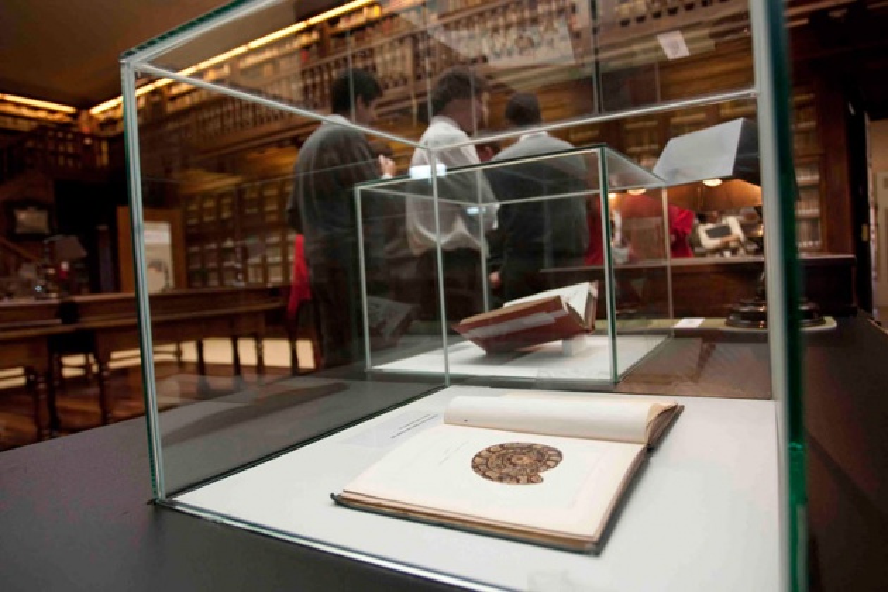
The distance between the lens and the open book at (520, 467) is 0.634 meters.
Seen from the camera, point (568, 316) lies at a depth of 1.081 meters.
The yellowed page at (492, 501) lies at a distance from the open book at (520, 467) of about 0.062 meters.
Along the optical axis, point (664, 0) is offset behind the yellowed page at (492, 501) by 0.751 meters.
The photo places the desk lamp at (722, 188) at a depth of 1.196 meters.
